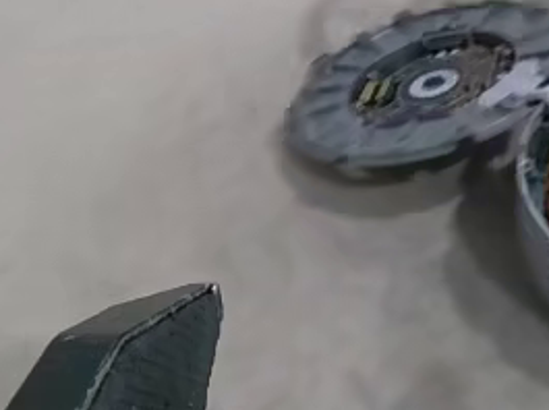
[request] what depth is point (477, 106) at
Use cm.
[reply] 21.6 centimeters
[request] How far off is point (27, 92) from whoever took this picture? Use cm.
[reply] 29.4 centimeters
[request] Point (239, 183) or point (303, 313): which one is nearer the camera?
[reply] point (303, 313)
